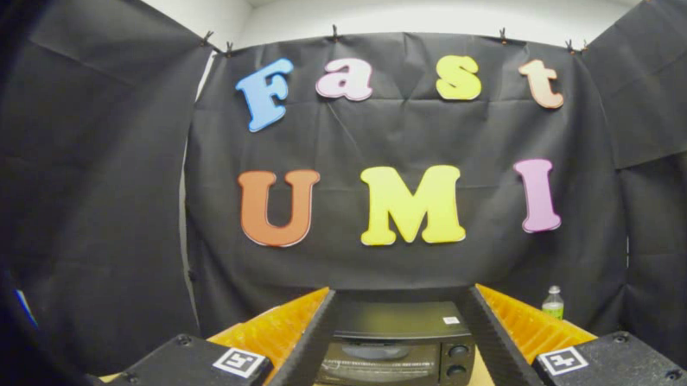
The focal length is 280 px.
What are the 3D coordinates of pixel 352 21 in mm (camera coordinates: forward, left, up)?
(1676, 15, 1399)

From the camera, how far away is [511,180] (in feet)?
2.936

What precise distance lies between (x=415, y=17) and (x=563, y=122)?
1.290m

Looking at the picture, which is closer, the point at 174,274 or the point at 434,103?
the point at 174,274

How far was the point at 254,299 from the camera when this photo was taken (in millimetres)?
912

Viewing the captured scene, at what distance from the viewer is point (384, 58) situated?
1.172 m

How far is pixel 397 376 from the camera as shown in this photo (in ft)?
1.409

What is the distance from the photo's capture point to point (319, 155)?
1064 millimetres

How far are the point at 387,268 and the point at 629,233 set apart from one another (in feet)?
3.320

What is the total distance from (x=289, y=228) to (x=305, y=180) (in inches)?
8.22

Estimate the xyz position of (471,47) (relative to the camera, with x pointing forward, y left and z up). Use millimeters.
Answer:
(1118, -589, 833)

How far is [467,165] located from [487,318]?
3.199 ft

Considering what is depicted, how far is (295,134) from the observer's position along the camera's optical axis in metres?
1.114

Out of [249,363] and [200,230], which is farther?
[200,230]

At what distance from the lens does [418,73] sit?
1118mm

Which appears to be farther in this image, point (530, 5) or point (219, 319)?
point (530, 5)

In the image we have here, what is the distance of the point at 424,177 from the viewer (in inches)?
38.74
